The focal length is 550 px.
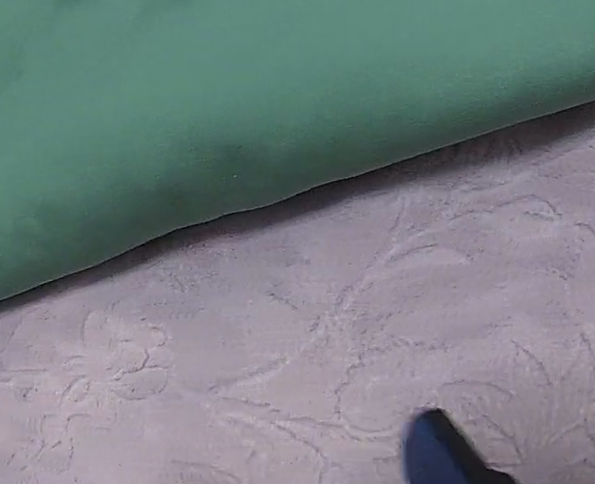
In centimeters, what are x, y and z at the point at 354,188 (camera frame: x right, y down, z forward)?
(1.9, -1.8, 18.0)

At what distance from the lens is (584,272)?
15.8 centimetres

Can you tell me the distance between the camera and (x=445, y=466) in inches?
3.67

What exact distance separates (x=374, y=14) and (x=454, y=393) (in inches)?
4.69

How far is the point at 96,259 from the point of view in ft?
0.64

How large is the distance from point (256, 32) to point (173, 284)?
0.09 meters

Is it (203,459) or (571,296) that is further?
(203,459)

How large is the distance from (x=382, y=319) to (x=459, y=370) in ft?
0.10

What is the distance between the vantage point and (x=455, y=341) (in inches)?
6.63

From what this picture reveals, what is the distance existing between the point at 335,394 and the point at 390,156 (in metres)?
0.08

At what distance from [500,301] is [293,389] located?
75 millimetres

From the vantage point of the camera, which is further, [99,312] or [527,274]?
[99,312]

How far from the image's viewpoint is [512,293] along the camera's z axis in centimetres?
16.5

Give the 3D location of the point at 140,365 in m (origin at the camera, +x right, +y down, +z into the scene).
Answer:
(-0.058, 0.047, 0.196)

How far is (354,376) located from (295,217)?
5.6 cm

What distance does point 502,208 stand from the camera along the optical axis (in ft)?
0.55

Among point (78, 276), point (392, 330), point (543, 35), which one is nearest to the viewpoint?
point (543, 35)

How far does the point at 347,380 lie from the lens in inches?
6.94

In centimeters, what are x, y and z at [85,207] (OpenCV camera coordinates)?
(-7.3, -1.2, 18.0)

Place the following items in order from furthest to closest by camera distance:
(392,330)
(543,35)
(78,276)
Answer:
(78,276) > (392,330) > (543,35)

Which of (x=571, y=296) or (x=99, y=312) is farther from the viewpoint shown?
(x=99, y=312)

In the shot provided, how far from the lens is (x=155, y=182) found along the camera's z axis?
0.17 metres

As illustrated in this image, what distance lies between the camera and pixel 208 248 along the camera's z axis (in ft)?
0.63
